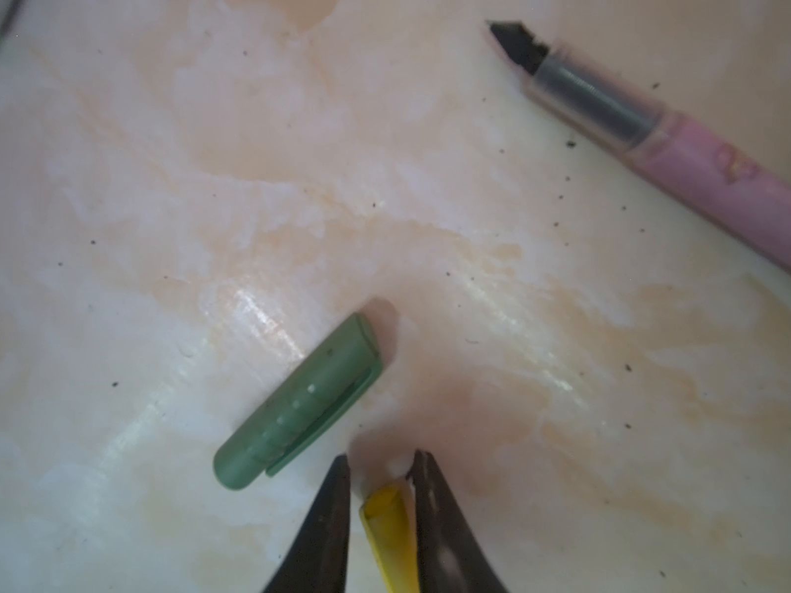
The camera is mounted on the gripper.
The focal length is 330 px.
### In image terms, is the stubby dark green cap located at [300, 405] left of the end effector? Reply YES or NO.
YES

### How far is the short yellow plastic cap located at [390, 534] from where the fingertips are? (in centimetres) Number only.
1.5

